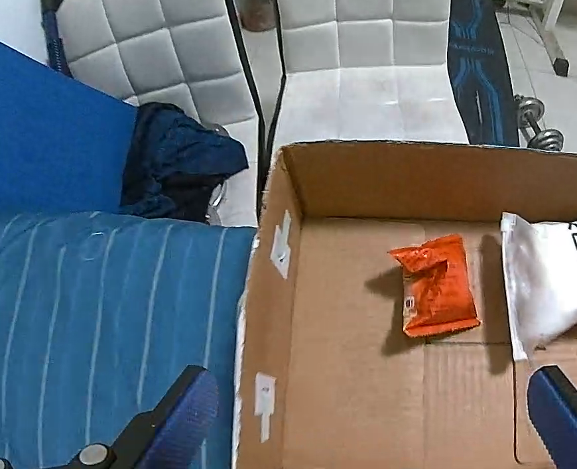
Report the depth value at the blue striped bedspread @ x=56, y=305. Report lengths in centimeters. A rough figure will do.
42 cm
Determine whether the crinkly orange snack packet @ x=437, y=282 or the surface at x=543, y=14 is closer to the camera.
the crinkly orange snack packet @ x=437, y=282
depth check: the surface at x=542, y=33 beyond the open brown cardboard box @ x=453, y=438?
yep
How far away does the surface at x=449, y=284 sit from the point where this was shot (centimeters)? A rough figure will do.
31 cm
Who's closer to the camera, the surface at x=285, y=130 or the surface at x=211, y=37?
the surface at x=211, y=37
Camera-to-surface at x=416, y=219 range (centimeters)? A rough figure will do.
39 cm
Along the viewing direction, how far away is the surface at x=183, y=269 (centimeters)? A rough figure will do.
42 cm
